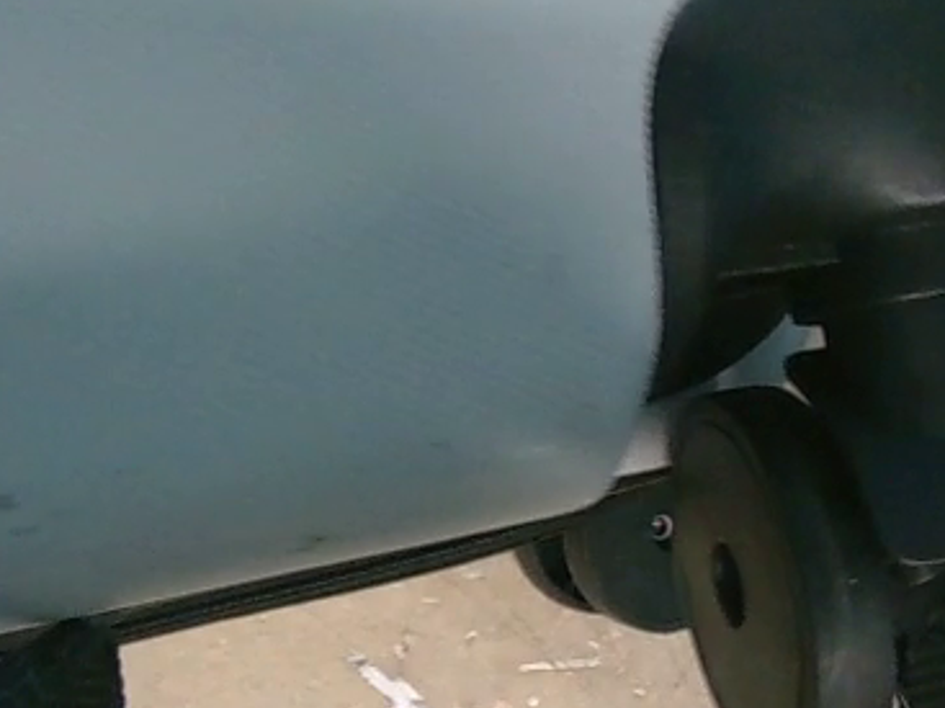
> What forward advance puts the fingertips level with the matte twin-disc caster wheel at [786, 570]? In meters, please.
roughly 0.038 meters
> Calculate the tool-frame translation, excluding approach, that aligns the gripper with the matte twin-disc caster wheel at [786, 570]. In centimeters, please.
right 3.8 centimeters, then down 2.0 centimeters
